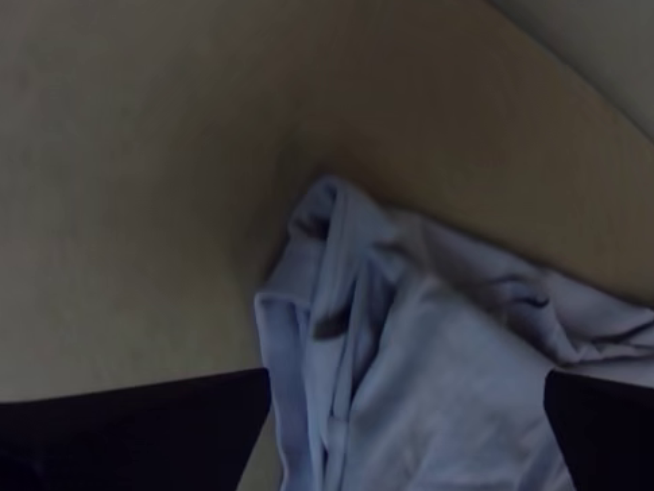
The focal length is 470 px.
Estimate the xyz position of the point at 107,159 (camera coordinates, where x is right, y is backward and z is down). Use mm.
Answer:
(-86, -165, -33)

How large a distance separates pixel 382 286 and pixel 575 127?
0.274 metres

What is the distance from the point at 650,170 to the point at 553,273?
284 millimetres

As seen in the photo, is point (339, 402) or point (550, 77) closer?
point (339, 402)

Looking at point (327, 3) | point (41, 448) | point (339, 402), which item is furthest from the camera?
point (327, 3)

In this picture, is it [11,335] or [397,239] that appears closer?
[11,335]

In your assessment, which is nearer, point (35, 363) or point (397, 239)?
point (35, 363)

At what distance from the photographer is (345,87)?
227 mm

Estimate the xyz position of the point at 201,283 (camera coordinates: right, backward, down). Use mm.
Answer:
(-50, -181, 15)

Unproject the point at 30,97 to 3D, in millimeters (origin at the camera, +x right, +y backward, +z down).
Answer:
(-119, -149, -57)

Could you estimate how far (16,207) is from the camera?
0.145m

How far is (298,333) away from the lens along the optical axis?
0.185m

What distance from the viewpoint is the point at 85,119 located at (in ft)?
0.529

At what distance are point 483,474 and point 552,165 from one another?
23.1 cm

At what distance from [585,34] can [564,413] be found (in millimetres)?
364

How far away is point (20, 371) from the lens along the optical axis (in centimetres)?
14.0

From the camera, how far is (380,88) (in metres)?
0.238

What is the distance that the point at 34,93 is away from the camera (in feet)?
0.492

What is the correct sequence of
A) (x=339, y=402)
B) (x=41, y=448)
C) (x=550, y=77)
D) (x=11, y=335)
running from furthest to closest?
(x=550, y=77) → (x=339, y=402) → (x=11, y=335) → (x=41, y=448)

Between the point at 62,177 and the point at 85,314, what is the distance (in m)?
0.051

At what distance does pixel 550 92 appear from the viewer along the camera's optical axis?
0.337 m

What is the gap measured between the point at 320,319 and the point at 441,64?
0.182 m

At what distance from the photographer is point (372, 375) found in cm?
18.6
